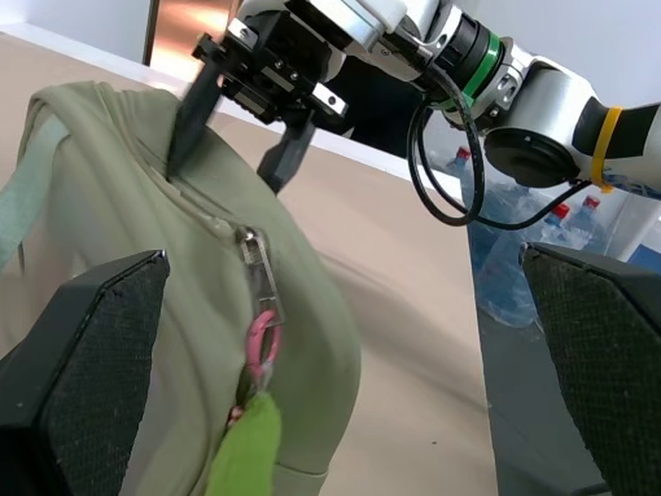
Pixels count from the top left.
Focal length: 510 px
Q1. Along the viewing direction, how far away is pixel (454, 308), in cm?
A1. The depth is 49 cm.

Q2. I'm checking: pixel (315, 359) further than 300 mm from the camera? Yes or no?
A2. No

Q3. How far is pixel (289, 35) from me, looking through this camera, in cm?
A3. The depth is 25 cm.

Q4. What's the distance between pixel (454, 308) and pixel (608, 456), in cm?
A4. Looks like 42 cm.

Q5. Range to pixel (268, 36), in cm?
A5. 24 cm from the camera.

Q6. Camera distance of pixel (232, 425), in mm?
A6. About 165 mm from the camera.

